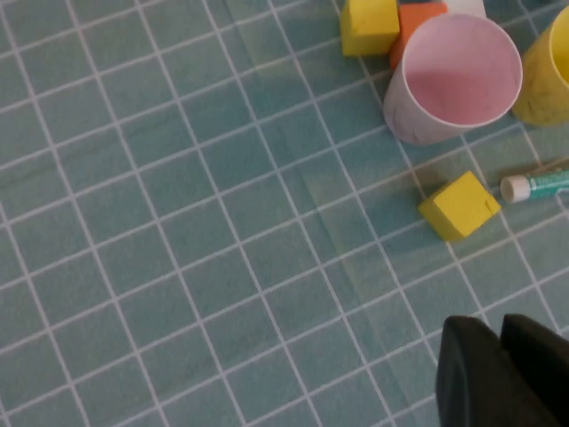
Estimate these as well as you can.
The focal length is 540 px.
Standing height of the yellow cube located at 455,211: 3.7 cm
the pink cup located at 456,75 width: 8.8 cm
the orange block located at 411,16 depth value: 39.2 cm
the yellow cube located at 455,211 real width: 4.6 cm
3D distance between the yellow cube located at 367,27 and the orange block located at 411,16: 3.3 cm
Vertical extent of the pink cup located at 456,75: 8.1 cm
